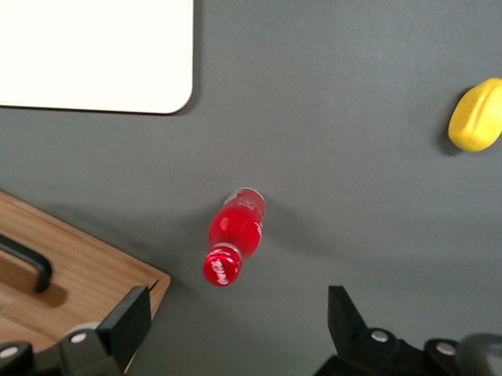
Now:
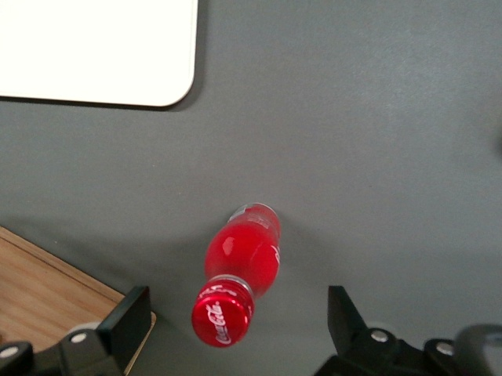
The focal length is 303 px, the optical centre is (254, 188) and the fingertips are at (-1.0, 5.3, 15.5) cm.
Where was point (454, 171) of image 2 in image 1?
[401, 160]
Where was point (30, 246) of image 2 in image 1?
[67, 226]
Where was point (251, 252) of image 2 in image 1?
[240, 228]
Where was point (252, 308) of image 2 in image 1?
[241, 263]
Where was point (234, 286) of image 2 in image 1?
[229, 250]
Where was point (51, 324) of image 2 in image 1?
[96, 283]
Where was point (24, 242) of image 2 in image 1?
[62, 223]
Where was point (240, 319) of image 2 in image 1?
[233, 270]
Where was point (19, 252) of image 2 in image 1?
[61, 231]
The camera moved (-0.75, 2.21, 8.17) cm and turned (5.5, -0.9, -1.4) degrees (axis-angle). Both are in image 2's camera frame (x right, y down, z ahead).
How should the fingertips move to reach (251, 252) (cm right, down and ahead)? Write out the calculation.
In image 1: (240, 228)
Lens distortion: small
With the camera's turn undone = (240, 228) rotated by (-5.5, 0.9, 1.4) degrees = (243, 258)
Disparity in x = 243 - 251 = -8 px, too small to triangulate
Estimated depth ≈ 19.0 cm
Right of the camera = (x - centre x) · depth / focal length = (251 - 254) · 19.0 / 303 = -0.2 cm
Down from the camera = (y - centre y) · depth / focal length = (252 - 188) · 19.0 / 303 = 4.0 cm
From the fingertips = (right, down, depth) - fingertips = (-0.2, 4.0, 19.0) - (-1.0, 5.3, 15.5) = (0.8, -1.3, 3.5) cm
Between the fingers? no
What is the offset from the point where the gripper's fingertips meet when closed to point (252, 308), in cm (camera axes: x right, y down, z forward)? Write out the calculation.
In image 1: (241, 263)
Lens distortion: small
With the camera's turn undone = (241, 263) rotated by (-5.5, 0.9, 1.4) degrees = (243, 294)
Disparity in y = 294 - 308 = -14 px
Pixels from centre = 294 - 188 = 106 px
Depth = (focal length · move down - pixels from centre · move ahead) / disparity = (303 · 2.21 - 106 · 8.17) / (-14) = (669.63 - 866.02) / (-14) = -196.39 / (-14) = 14.0 cm
Right of the camera = (x - centre x) · depth / focal length = (252 - 254) · 14.0 / 303 = -0.1 cm
Down from the camera = (y - centre y) · depth / focal length = (308 - 188) · 14.0 / 303 = 5.5 cm
From the fingertips = (right, down, depth) - fingertips = (-0.1, 5.5, 14.0) - (-1.0, 5.3, 15.5) = (0.9, 0.2, -1.5) cm
Between the fingers? yes
